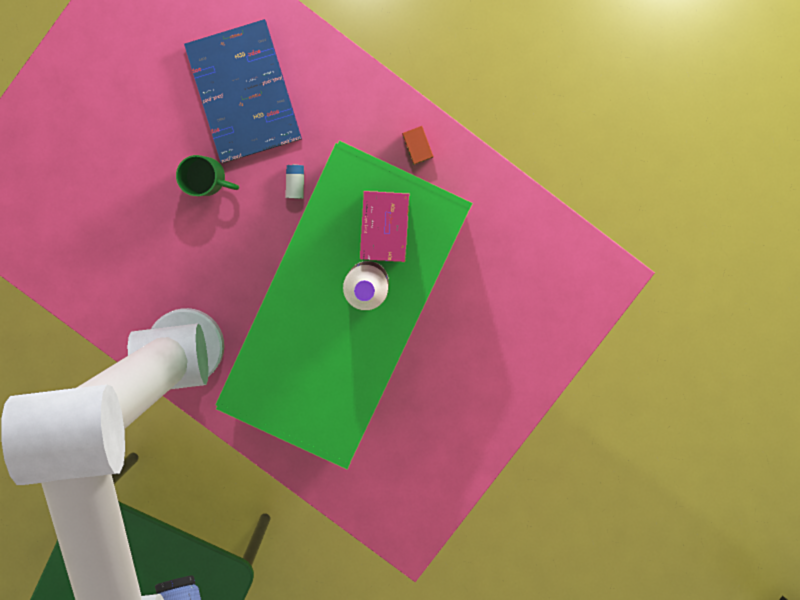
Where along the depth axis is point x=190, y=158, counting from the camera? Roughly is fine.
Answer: 7 ft
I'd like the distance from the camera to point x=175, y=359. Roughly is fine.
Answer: 7 ft
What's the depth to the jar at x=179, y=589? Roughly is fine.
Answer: 7 ft
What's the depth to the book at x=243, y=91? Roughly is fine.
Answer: 7 ft
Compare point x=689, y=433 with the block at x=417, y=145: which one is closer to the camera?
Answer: the block at x=417, y=145
